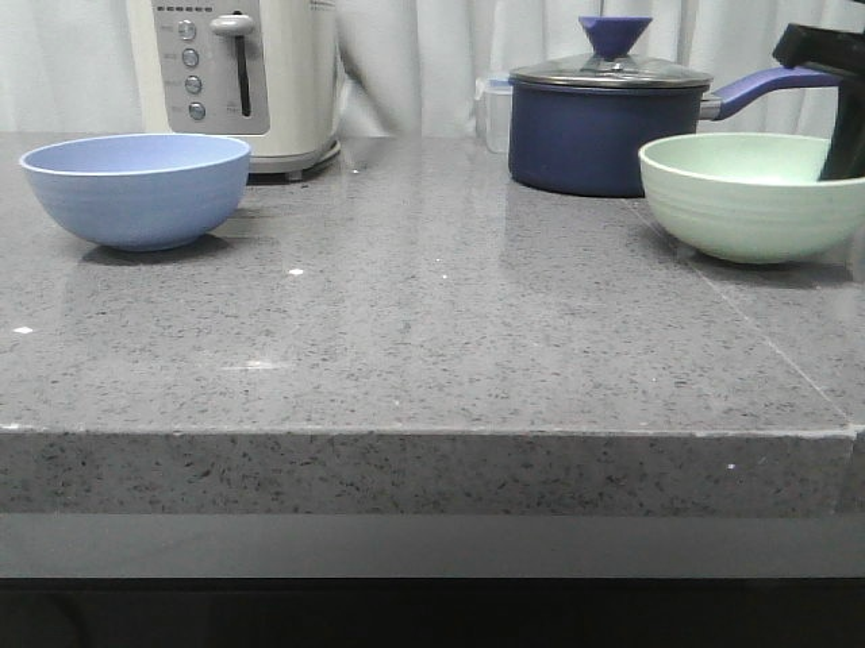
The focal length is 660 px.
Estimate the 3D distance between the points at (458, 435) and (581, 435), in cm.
4.5
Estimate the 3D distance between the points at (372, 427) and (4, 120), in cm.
84.3
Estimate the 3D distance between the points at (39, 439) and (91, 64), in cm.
70.6
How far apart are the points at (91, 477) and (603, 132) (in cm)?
43.2
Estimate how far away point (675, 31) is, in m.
0.81
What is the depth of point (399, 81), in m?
0.84
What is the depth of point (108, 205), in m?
0.37
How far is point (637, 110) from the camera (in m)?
0.52
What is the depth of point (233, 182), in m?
0.41
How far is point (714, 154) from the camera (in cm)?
45.7
